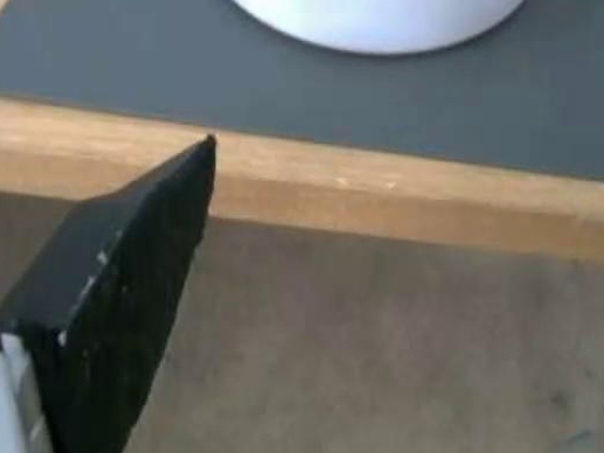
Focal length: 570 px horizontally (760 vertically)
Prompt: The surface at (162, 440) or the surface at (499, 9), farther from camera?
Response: the surface at (162, 440)

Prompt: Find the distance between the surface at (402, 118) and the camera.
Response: 0.248 m

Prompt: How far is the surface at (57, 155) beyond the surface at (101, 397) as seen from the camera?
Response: 0.159 m

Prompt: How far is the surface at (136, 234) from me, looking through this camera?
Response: 0.101 m

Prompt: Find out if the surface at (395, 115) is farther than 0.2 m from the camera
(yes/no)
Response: yes

